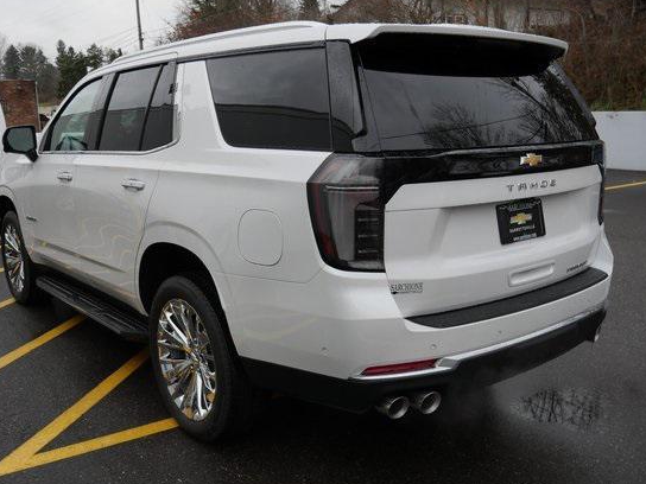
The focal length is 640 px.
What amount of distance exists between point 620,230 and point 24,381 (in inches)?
296

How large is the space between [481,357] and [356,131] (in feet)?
3.29

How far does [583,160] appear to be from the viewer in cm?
301

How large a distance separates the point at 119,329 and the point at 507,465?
2.14 metres

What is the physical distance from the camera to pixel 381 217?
2335mm

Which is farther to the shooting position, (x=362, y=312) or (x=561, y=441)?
(x=561, y=441)

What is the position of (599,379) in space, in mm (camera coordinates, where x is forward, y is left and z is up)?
(3848, -1632, -812)

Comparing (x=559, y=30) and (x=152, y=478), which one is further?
(x=559, y=30)

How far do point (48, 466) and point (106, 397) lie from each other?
741mm

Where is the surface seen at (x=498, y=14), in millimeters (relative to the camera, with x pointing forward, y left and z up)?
(23940, -6479, 8423)

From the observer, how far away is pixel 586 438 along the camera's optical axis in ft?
10.4

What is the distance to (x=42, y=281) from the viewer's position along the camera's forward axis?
475cm

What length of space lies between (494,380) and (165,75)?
2.23 meters

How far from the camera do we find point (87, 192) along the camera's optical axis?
3821mm

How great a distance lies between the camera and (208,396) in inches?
120

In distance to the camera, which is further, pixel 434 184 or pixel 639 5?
pixel 639 5

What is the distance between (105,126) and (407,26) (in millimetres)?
2167

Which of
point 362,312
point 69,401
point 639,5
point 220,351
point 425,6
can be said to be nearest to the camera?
point 362,312

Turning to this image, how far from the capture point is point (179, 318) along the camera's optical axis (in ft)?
10.4

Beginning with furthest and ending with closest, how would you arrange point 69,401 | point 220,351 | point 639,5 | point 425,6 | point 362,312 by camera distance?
point 425,6
point 639,5
point 69,401
point 220,351
point 362,312

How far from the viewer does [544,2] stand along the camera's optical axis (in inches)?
922

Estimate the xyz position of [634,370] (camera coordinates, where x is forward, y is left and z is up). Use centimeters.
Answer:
(397, -190, -78)

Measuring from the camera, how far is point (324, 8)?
152 ft
